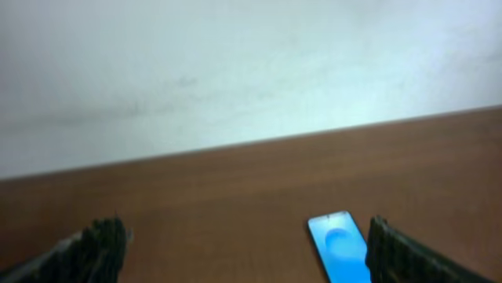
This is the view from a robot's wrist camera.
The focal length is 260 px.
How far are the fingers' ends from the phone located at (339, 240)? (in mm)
It measures 341 mm.

